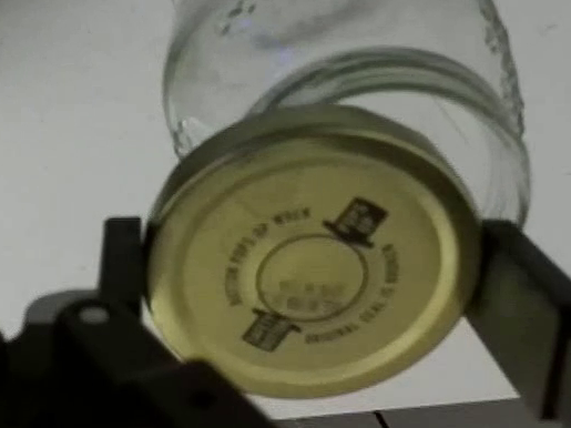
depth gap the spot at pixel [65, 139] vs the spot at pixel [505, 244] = 17.3 cm.
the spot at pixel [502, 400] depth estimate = 44.5 cm.
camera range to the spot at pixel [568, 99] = 34.7 cm.
